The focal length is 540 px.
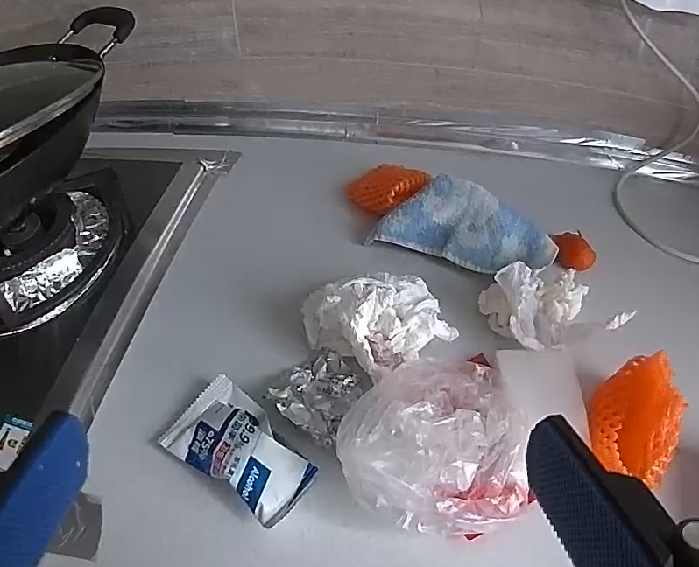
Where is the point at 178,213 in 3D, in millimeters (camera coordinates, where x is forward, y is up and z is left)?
(514, 70, 169)

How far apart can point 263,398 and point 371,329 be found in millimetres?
94

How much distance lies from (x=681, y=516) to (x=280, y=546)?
0.918ft

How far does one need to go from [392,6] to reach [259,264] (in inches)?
11.64

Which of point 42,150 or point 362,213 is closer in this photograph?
point 42,150

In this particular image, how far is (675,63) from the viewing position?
18.82 inches

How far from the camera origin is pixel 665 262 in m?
0.476

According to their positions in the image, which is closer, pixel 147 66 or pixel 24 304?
pixel 24 304

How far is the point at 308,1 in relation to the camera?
0.505 metres

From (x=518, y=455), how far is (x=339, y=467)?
0.382 feet

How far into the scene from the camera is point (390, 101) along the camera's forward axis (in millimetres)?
585

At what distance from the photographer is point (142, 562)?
0.291 meters

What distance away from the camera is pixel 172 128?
24.61 inches

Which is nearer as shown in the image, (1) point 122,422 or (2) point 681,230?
(1) point 122,422

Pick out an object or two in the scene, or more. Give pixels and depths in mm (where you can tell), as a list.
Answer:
- wipes packet (241, 460): 316 mm
- clear plastic bag (429, 451)
- blue cloth (460, 228): 463 mm
- foil ball (315, 395): 380 mm

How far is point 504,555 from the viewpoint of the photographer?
0.299 metres

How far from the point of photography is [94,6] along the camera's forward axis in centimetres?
52.2

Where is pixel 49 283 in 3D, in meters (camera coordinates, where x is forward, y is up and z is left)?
(0.431, -0.001, 0.268)
